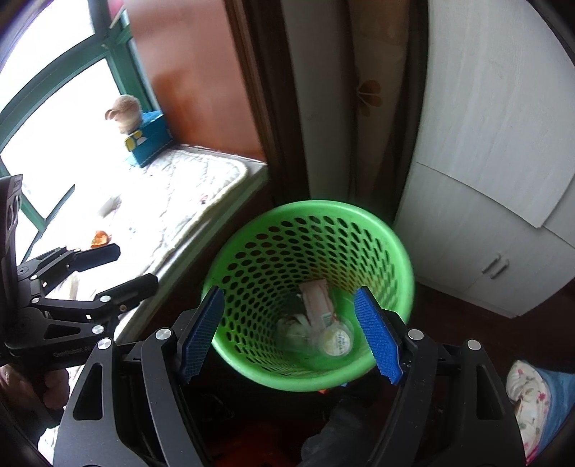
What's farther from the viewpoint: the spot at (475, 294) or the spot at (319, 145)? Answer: spot at (475, 294)
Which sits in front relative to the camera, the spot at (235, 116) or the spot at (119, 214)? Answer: spot at (235, 116)
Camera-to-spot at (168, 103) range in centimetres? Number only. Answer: 35.6
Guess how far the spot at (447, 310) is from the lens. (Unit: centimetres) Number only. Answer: 63.3
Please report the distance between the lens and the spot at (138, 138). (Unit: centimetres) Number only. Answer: 38.8
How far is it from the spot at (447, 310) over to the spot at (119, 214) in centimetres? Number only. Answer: 102.4
